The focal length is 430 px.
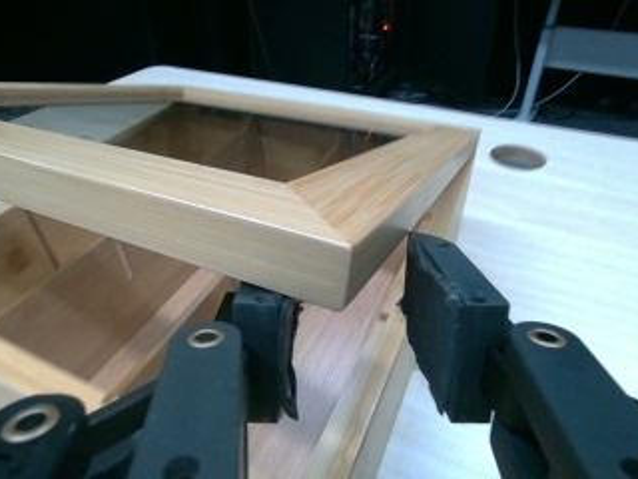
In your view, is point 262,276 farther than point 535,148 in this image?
No

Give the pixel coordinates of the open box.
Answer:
(12,308)

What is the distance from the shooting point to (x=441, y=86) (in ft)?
6.95

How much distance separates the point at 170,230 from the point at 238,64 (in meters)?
1.76

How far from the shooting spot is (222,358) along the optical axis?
0.06m

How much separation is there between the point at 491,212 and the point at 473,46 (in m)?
1.89

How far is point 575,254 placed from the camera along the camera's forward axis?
0.30 m

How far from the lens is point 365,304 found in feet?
0.87

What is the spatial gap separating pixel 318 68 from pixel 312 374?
1.73m

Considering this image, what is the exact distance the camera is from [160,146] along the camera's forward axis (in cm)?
31.4

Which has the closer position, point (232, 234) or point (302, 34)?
point (232, 234)

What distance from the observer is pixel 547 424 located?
0.181 ft

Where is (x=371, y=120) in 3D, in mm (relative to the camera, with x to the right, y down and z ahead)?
(36, -81, 296)

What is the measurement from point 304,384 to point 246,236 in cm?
15.9

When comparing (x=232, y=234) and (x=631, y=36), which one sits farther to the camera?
(x=631, y=36)

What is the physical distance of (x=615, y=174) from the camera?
37.8 centimetres

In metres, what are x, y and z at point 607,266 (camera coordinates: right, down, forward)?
(0.191, 0.018, 0.288)

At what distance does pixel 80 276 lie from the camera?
216 millimetres
